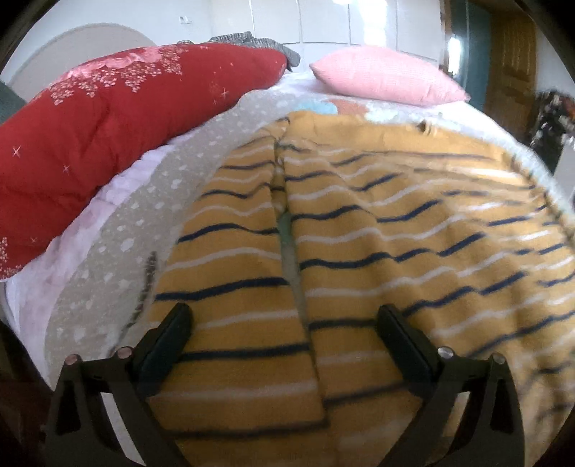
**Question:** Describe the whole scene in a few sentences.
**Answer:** A tan striped piece of clothing or fabric with dark blue lines lies over a pale grey speckled cover, on what looks like a bed. A red patterned pillow is on the left and a plain pink pillow is at the back. Two dark gripper fingers reach in from the bottom of the view.

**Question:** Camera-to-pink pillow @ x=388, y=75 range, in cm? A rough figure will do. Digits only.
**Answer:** 38

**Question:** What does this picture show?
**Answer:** It shows a robot or hand-held gripper facing a tan and navy striped cloth item on a bed-like surface with pillows around it.

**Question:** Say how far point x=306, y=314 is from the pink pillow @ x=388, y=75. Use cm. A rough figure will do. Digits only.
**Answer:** 57

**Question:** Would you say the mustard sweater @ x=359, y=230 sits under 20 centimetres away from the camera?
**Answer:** yes

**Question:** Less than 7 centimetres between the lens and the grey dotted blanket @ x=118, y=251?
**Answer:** no

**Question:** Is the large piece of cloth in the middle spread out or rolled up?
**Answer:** spread out

